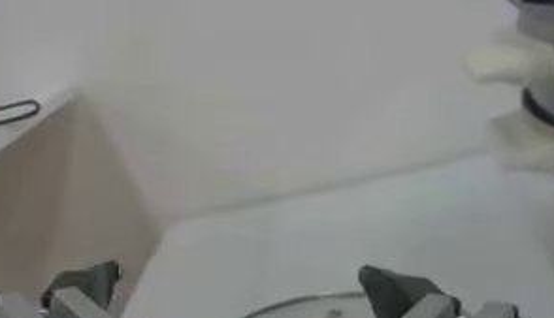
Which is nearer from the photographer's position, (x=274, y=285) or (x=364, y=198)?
(x=274, y=285)

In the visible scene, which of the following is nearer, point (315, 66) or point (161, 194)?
point (315, 66)

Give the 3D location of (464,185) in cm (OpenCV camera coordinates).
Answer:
(19.6, 2.7, 68.1)

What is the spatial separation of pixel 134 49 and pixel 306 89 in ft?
0.690

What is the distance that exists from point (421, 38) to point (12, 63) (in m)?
0.493

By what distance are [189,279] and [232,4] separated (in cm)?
31.1

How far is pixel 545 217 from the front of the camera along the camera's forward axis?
583mm

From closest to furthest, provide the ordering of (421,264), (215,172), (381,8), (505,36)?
(505,36) < (421,264) < (381,8) < (215,172)

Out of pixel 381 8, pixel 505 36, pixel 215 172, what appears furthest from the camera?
pixel 215 172

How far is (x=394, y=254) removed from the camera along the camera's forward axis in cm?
59.3

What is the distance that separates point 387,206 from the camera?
68.7cm

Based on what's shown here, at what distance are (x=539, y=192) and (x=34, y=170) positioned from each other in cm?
59.0

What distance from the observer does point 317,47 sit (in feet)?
2.346

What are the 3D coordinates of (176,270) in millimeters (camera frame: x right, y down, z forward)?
(-110, 118, 666)

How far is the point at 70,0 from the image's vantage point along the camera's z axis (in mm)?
714

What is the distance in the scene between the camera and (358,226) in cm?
65.9

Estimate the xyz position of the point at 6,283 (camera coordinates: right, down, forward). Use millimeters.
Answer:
(-378, 173, 841)

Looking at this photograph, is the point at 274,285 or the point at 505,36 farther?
the point at 274,285

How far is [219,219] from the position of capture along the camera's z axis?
2.502 ft

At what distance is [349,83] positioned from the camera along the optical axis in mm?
726

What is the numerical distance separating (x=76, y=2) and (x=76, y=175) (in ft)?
0.725

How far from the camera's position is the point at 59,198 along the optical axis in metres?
0.795

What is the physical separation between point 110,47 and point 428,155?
400 mm
